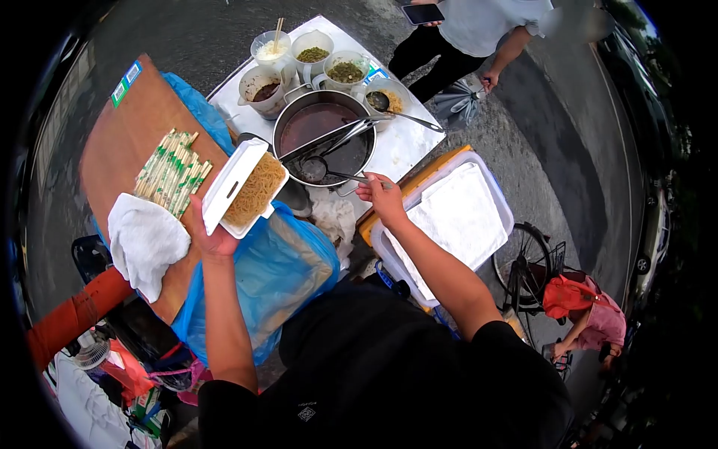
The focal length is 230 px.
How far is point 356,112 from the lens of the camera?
704mm

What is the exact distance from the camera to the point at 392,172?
82.5 cm

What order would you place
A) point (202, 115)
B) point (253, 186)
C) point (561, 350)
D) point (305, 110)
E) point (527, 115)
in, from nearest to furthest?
point (253, 186) < point (202, 115) < point (305, 110) < point (561, 350) < point (527, 115)

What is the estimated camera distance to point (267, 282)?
0.54m

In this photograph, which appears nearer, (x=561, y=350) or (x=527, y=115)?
(x=561, y=350)

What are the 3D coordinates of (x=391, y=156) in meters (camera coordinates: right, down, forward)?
(0.103, -0.273, 0.816)

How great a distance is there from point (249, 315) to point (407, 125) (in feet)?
2.73

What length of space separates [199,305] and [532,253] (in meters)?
2.48

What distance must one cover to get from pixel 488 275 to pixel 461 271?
1.70m

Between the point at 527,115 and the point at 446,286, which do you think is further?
the point at 527,115

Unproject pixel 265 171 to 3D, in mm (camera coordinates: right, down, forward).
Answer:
(-167, -101, 359)

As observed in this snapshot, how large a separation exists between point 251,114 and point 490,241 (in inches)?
39.06

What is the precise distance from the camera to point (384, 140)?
2.635 ft

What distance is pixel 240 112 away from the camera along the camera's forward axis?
679 millimetres

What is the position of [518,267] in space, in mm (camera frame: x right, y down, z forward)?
(1156, 275, 1419)

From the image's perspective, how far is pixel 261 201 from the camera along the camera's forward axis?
367mm

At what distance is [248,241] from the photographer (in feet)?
1.57

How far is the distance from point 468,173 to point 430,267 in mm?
434

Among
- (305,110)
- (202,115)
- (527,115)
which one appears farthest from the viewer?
(527,115)

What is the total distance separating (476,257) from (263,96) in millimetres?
940

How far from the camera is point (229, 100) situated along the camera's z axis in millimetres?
667

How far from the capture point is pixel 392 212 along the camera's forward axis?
0.50m

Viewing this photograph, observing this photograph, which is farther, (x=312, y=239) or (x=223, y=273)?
(x=312, y=239)
